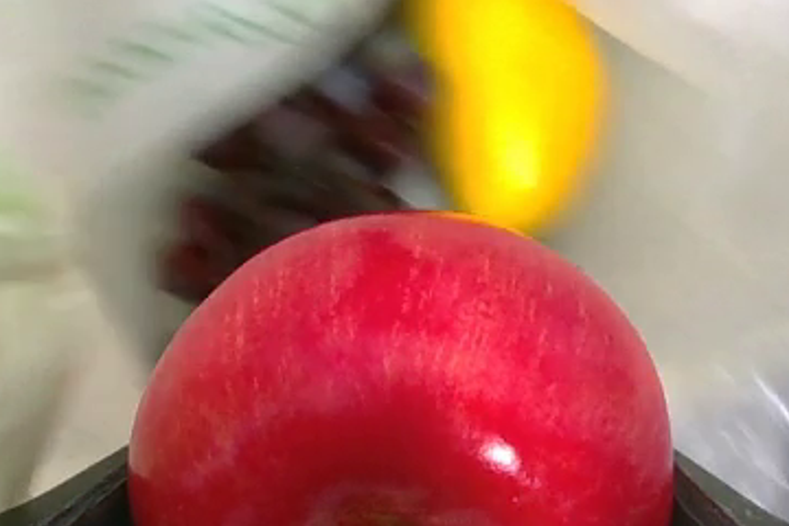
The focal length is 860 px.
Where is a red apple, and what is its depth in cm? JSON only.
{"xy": [402, 470], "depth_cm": 10.0}
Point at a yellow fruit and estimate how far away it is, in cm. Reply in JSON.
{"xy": [511, 66], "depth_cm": 27.7}
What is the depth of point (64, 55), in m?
0.300
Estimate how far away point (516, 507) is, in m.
0.102
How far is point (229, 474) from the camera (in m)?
0.102
